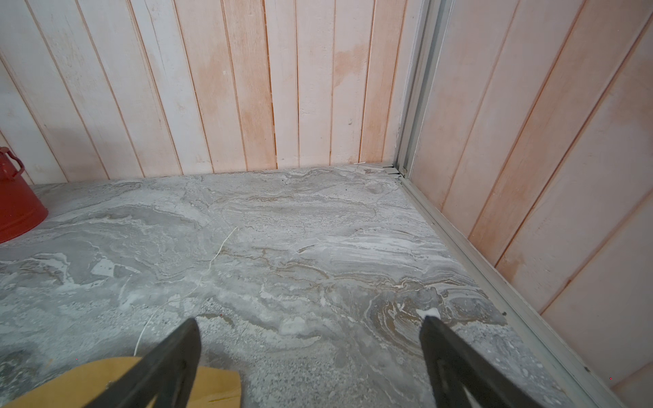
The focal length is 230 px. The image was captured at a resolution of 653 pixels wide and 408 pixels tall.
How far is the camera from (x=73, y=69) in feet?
1.318

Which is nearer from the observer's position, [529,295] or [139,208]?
[529,295]

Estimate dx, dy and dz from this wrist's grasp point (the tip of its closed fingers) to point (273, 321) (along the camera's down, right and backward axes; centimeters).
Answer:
(5.8, -3.9, -12.5)

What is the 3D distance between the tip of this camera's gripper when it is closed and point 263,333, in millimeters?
141

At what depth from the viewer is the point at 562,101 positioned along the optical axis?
9.61 inches

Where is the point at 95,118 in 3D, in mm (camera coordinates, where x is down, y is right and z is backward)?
(-148, -420, -439)

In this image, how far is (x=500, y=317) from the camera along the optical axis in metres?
0.220

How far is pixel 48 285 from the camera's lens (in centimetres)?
25.8

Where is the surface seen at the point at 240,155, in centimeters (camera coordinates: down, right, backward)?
(-9.2, -15.7, -49.2)

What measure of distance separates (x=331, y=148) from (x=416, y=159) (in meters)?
0.185

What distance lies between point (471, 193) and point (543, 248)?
117mm

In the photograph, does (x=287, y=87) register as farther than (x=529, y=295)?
Yes

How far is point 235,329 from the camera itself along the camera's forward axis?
21.5 cm

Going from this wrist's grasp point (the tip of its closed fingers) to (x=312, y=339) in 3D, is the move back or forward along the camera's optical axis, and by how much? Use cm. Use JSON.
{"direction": "forward", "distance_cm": 11.1}

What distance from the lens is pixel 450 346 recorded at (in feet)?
0.250

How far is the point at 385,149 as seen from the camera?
1.669 ft

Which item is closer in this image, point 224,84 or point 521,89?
point 521,89

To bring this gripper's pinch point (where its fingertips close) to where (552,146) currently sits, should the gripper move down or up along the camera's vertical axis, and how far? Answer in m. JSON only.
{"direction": "up", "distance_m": 0.108}

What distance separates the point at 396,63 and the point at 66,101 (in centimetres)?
61.9

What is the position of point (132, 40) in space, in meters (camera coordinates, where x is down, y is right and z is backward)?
(-0.256, -0.309, -0.390)

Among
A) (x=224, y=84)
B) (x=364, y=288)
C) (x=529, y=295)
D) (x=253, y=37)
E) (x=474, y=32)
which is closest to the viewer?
(x=364, y=288)

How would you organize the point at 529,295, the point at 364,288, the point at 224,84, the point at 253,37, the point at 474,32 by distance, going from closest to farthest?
the point at 364,288 < the point at 529,295 < the point at 474,32 < the point at 253,37 < the point at 224,84

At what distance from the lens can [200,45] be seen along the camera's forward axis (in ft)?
1.311

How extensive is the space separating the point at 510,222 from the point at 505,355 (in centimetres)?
18.0

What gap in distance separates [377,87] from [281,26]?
20.1 centimetres

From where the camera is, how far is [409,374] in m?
0.184

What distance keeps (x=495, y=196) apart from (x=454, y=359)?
33.6 centimetres
